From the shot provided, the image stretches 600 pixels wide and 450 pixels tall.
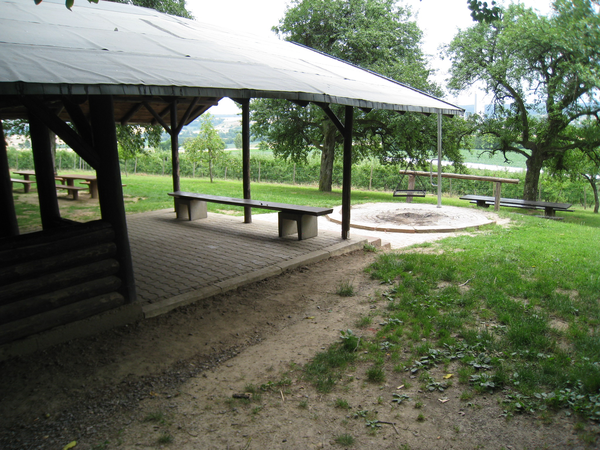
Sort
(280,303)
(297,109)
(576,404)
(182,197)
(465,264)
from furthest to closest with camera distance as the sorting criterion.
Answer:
(297,109), (182,197), (465,264), (280,303), (576,404)

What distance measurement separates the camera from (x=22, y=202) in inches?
484

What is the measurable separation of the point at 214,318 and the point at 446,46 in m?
17.4

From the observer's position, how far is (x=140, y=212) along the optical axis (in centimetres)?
1037

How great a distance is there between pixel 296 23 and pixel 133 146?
27.1 feet

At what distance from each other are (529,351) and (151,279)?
4029 mm

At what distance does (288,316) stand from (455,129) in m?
15.4

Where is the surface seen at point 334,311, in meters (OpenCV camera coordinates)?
(0.36, 0.91, 4.65)

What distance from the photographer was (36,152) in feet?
20.2

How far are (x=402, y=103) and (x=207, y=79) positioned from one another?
333cm

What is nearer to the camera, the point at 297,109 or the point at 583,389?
the point at 583,389

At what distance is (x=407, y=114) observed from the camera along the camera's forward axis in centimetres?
1542

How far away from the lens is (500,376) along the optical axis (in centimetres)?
310

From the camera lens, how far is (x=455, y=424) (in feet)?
8.91

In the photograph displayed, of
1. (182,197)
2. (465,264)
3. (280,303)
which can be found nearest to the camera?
(280,303)

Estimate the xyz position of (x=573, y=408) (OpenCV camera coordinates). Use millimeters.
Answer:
(1692, 1135, 2727)

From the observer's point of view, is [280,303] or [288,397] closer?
[288,397]

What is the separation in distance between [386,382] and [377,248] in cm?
430

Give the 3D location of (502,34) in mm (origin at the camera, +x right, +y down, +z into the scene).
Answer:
(7388, -6950, 16078)

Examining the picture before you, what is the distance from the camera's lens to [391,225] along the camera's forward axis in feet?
30.4

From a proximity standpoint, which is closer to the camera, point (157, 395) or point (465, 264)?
point (157, 395)

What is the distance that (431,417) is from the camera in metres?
2.80

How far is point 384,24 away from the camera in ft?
56.1
